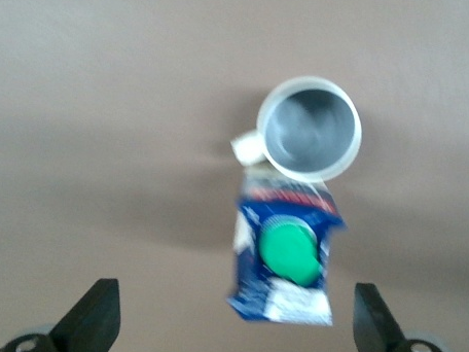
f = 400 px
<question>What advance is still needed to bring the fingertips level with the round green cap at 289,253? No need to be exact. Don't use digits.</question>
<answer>Ten centimetres.</answer>
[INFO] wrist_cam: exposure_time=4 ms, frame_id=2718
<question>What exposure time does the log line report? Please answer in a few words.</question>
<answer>4 ms</answer>
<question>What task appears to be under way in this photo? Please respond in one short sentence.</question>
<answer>The gripper appears to be approaching a mug and a blue package, possibly to pick one up.</answer>
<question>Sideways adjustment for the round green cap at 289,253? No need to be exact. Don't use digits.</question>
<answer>Right three centimetres.</answer>
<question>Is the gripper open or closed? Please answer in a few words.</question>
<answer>The gripper is open.</answer>
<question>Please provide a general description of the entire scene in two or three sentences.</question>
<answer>A white mug with a grey interior lies beside a blue and white package on a plain beige surface. A round green item, resembling a cap, is on the package. Two dark gripper fingers are visible at the bottom of the view, on the left and right.</answer>
